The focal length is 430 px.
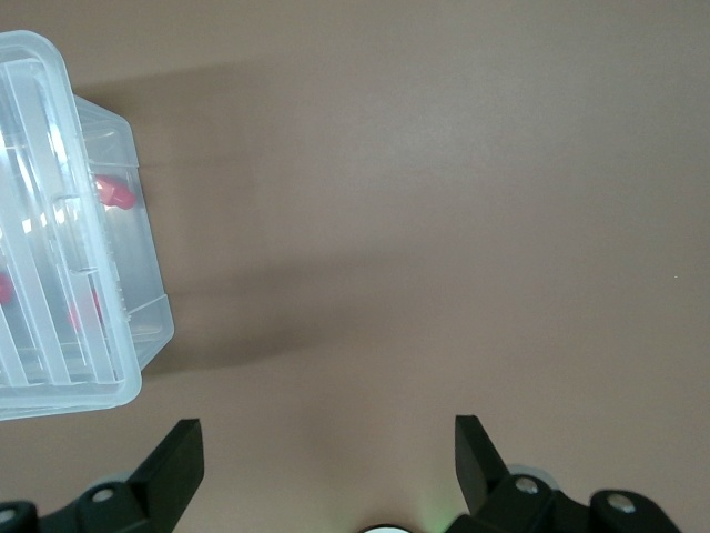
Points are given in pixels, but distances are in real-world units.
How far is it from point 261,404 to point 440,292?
32.4 cm

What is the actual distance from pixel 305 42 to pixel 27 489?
0.833 metres

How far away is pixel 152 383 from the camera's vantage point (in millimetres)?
664

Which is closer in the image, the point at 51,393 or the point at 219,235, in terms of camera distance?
the point at 51,393

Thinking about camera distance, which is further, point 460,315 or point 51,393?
point 460,315

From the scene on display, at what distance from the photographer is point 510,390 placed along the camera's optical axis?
0.642m

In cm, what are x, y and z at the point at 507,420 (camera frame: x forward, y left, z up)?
(65.0, -22.8, -23.1)

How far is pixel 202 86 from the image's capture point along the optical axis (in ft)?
1.914

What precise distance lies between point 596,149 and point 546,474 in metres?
0.487

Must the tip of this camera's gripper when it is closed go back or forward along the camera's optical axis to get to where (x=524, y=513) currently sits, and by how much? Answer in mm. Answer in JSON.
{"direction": "back", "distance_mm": 70}

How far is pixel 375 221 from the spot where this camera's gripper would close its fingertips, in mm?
462

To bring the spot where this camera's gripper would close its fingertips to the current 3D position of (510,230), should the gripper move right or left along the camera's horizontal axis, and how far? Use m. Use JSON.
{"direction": "right", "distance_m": 0.225}

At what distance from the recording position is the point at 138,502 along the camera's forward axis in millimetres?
108

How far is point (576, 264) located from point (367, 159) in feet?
1.081

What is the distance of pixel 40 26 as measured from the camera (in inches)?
22.81

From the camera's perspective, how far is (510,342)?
628 mm

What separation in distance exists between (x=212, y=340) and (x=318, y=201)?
0.265 meters

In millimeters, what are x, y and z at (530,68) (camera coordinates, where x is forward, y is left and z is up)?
(562, -228, 264)

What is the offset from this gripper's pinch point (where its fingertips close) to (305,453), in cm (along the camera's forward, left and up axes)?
(51.1, 7.1, -23.3)

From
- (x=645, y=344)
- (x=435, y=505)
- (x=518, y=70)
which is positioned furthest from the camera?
(x=435, y=505)

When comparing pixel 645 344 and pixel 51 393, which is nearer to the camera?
pixel 51 393

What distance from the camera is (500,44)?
558 mm

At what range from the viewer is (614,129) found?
0.570 metres

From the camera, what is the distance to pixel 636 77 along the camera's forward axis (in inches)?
21.94

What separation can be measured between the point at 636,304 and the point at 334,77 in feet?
1.743

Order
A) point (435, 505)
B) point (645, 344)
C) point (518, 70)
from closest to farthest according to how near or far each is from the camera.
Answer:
point (518, 70) → point (645, 344) → point (435, 505)

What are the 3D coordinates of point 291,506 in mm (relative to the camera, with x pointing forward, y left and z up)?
(694, 108, -388)
